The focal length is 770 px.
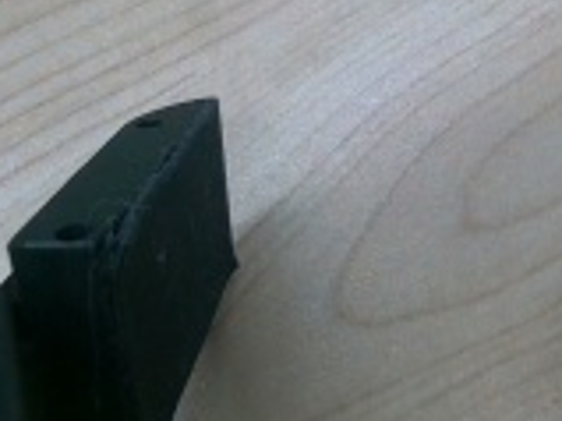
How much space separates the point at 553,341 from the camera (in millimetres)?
97

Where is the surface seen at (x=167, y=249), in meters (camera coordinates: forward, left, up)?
(0.082, 0.011, -0.004)

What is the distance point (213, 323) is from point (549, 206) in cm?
4.9

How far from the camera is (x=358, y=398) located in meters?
0.098

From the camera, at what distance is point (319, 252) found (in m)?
0.107

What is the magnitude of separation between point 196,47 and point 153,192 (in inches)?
1.98

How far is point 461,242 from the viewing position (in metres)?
0.104

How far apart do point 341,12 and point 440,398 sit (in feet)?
0.205

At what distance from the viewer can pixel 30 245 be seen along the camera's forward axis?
71 millimetres

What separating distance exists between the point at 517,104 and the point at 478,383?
0.042 meters

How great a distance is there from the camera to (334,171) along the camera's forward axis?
0.112 m

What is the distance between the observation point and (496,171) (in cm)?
10.8

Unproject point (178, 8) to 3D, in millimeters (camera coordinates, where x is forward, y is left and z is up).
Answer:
(127, 16, 32)

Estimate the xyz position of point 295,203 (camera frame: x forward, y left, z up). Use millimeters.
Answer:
(111, -2, 1)

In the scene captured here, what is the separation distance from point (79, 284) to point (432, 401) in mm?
48

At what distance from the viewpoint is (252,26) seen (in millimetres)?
124

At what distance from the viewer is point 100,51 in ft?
0.412

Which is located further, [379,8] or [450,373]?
[379,8]

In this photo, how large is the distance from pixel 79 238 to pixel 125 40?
0.060 meters
